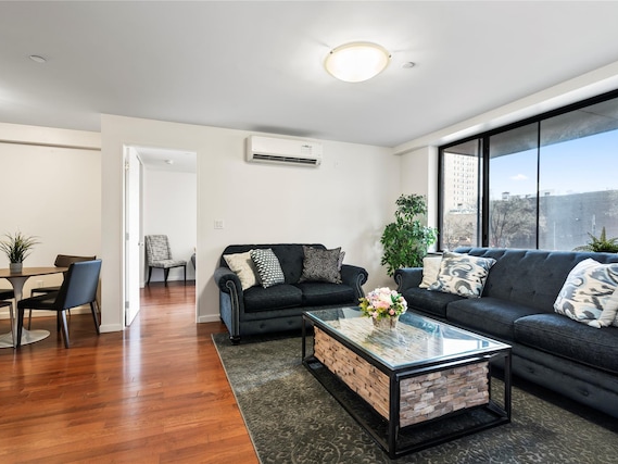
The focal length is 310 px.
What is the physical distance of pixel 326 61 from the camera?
2294mm

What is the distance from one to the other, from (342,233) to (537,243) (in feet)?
7.63

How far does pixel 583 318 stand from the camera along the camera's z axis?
2118 mm

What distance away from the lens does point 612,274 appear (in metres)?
2.15

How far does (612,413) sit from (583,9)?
2348 millimetres

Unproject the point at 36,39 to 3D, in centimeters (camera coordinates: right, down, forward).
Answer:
(-189, -133, 209)

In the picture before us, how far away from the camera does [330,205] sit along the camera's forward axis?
181 inches

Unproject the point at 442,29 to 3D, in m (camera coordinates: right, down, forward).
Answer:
(0.86, -1.31, 2.03)

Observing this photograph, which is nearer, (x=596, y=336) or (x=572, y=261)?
(x=596, y=336)

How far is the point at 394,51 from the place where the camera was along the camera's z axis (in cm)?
226

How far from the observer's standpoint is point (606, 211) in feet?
9.29

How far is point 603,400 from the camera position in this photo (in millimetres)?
1836

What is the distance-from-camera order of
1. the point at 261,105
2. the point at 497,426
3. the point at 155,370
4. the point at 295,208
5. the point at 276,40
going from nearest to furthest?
1. the point at 497,426
2. the point at 276,40
3. the point at 155,370
4. the point at 261,105
5. the point at 295,208

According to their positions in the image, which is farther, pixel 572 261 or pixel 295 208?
pixel 295 208

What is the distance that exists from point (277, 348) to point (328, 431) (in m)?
1.32

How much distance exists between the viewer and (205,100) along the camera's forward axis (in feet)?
10.2

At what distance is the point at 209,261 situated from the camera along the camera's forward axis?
3909 mm

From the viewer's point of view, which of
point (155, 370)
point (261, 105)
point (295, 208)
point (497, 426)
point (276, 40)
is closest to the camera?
point (497, 426)

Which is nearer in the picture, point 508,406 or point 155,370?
point 508,406

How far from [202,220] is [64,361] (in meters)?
1.94

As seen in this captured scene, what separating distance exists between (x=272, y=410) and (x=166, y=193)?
604cm

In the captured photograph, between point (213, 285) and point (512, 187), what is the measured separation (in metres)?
3.77

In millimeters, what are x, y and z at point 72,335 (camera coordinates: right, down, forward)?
(-2598, 1131, 3322)
